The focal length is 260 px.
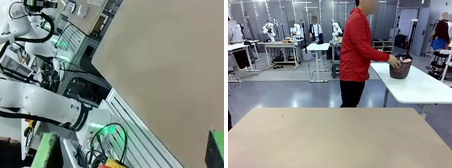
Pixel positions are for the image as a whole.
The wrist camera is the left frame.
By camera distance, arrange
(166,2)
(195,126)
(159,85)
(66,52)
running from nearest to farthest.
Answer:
(195,126) < (159,85) < (166,2) < (66,52)

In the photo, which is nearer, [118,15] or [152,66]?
[152,66]

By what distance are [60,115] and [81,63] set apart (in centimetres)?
102.3

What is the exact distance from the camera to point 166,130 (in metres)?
0.619

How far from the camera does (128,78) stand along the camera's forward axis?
88.6cm

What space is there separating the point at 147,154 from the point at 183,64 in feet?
1.197

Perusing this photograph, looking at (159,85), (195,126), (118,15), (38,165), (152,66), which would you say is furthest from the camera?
(118,15)

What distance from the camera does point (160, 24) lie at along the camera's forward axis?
0.832m

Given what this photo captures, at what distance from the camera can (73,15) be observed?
2388mm

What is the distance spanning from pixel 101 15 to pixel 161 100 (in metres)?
1.273

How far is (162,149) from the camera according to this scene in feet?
2.684

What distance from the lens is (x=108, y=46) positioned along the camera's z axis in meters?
1.146

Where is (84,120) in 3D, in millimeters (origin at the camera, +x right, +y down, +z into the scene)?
(-118, 161, 1140)

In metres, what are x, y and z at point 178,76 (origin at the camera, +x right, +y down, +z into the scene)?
(0.170, -0.017, 0.661)

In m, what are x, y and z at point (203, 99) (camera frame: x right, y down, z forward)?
(0.199, 0.036, 0.555)

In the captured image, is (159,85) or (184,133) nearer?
(184,133)

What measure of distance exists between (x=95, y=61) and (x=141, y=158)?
520 millimetres

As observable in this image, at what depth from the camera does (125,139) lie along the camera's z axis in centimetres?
102.4

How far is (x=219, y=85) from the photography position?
527 millimetres

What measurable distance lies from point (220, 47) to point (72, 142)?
1.036 m

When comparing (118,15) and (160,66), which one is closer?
(160,66)

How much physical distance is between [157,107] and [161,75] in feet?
0.318

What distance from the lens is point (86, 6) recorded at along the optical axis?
7.008 ft
